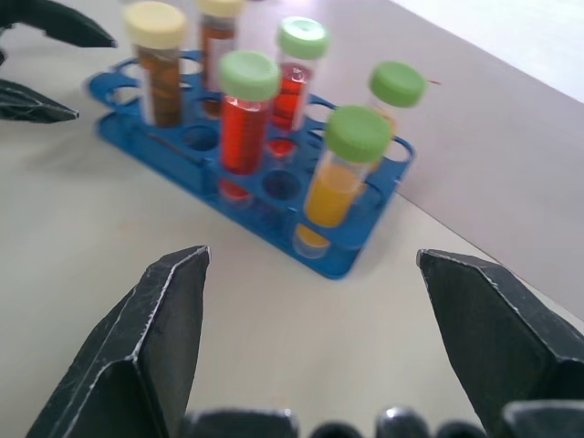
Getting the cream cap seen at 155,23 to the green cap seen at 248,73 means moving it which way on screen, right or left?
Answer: right
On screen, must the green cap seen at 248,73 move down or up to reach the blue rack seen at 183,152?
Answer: down
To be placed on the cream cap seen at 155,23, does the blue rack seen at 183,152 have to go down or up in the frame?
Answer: up
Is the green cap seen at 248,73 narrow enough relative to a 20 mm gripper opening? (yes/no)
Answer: No
